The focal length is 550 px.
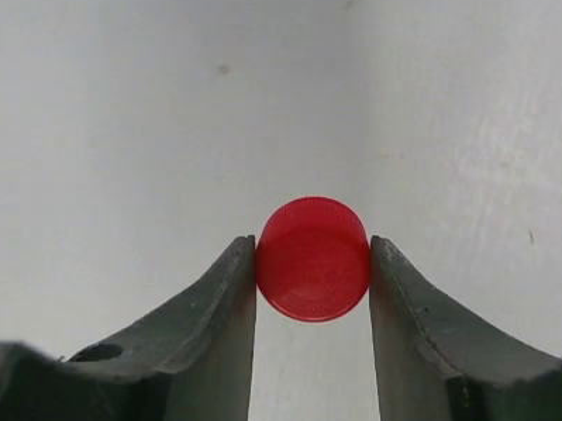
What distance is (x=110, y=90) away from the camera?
0.25 m

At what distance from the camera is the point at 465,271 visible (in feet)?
0.79

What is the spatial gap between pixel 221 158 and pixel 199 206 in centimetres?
2.6

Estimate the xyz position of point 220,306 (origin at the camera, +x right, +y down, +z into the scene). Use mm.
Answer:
(-10, 16, 97)

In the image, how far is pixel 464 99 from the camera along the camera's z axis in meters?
0.22

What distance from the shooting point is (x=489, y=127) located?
0.717ft

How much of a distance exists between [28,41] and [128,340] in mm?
208

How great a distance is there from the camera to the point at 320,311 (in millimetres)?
140

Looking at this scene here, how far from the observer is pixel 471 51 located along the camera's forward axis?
0.691 feet

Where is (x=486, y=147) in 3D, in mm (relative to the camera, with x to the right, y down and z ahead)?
(85, -26, 221)

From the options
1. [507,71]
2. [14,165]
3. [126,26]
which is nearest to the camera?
[507,71]

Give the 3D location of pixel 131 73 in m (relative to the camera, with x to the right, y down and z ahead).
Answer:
(-0.065, -0.060, 0.242)

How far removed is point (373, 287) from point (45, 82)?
0.19 meters

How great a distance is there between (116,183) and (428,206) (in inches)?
5.61

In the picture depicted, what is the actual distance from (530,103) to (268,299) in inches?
5.54

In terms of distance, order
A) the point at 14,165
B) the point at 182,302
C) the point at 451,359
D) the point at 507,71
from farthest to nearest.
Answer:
the point at 14,165, the point at 507,71, the point at 182,302, the point at 451,359

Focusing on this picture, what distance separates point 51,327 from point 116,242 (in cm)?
6.4

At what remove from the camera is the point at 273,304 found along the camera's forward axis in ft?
0.46

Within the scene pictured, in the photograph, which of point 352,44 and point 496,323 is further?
point 496,323

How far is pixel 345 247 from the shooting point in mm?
137

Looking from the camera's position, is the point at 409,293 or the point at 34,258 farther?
the point at 34,258

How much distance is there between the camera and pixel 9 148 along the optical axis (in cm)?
26.5

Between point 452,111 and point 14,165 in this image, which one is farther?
point 14,165
